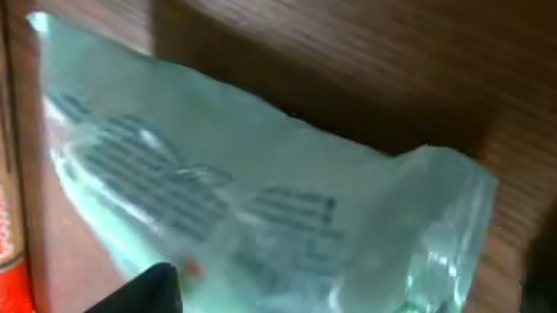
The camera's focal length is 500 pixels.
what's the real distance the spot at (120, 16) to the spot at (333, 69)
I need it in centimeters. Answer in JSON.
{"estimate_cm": 8.0}
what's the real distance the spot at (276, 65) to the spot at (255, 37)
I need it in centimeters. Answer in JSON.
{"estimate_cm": 0.9}
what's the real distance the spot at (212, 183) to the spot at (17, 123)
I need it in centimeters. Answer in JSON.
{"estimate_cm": 15.6}
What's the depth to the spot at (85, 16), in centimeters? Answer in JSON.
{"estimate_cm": 17.1}
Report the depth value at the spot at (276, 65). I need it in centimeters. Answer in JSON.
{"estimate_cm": 12.0}
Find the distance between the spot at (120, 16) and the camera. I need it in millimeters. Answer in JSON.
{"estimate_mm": 157}
